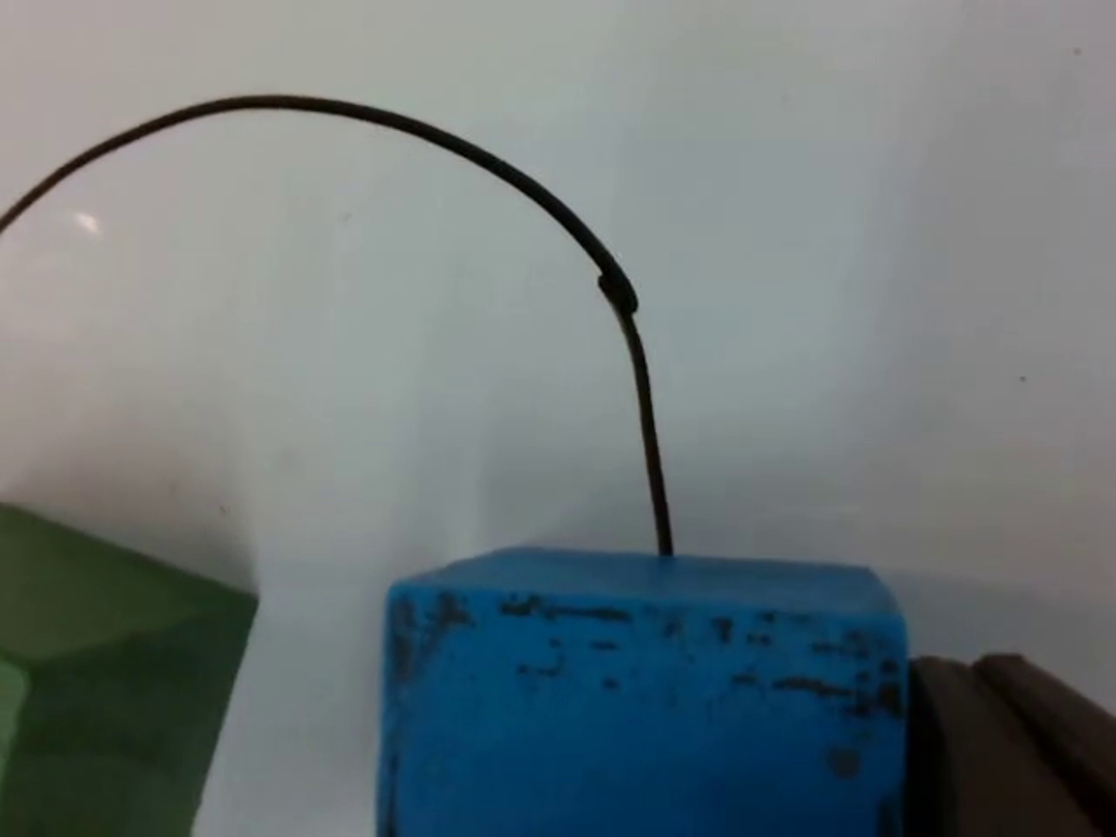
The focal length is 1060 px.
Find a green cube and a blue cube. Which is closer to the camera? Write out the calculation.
Green cube: pixel (122, 646), depth ≈ 12.8 cm
Blue cube: pixel (576, 693), depth ≈ 10.2 cm
Compare the depths: 10.2 < 12.8
Closer: blue cube
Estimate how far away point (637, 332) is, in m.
0.151
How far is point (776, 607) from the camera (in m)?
0.101
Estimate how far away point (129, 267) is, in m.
0.169
